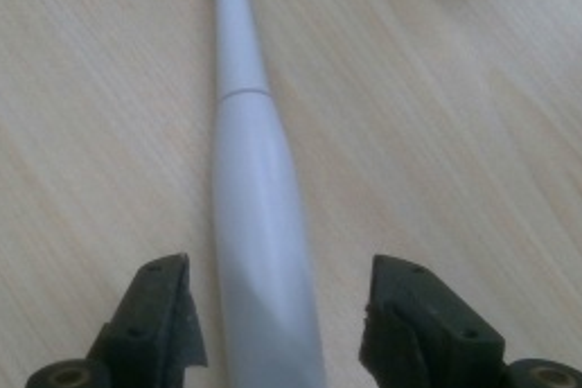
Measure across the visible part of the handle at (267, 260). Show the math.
Real size ≈ 2.6 cm
Edges: (218, 265), (310, 256)
Apparent size = √((310 − 218)² + (265 − 256)²) = 92 px
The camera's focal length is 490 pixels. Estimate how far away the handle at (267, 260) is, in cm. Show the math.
Distance from the camera = focal length × real size / apparent size = 490 × 2.6 / 92 = 13.8 cm
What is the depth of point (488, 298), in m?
0.154
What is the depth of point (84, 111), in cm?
14.7
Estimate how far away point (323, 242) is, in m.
0.150
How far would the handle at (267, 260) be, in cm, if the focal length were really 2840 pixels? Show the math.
Distance from the camera = focal length × real size / apparent size = 2840 × 2.6 / 92 = 80.3 cm
